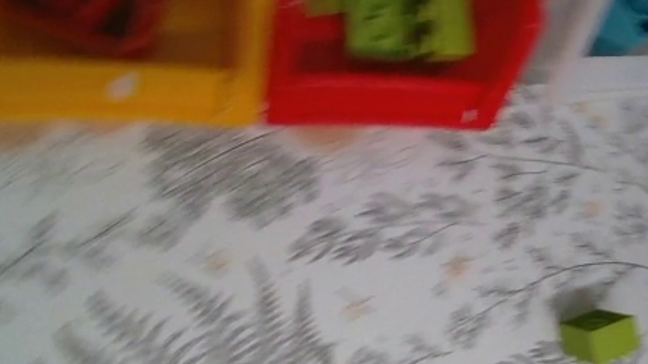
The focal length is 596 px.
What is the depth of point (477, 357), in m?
0.33
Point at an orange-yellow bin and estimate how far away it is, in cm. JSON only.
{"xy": [86, 92], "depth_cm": 23.6}
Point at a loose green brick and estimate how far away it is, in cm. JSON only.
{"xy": [600, 335], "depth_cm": 32.6}
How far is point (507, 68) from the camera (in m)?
0.28
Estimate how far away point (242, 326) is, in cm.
28.9
